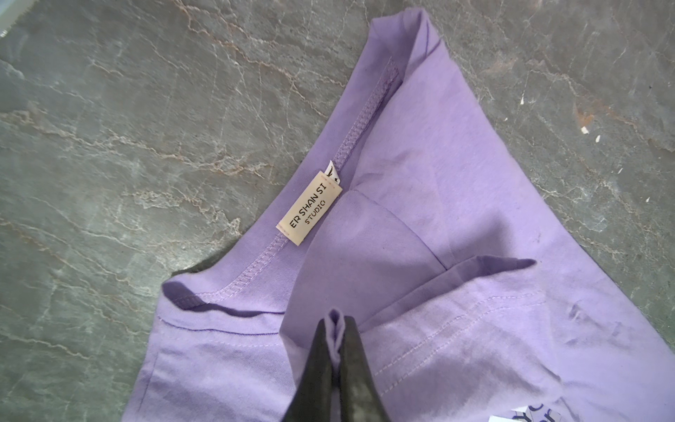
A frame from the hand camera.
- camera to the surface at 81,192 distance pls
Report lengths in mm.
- 117 mm
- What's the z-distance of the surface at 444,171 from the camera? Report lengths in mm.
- 146 mm
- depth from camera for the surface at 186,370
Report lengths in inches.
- 5.1 in
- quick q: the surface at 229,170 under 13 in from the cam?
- yes
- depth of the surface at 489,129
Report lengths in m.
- 0.153 m
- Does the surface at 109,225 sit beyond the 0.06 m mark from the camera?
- yes
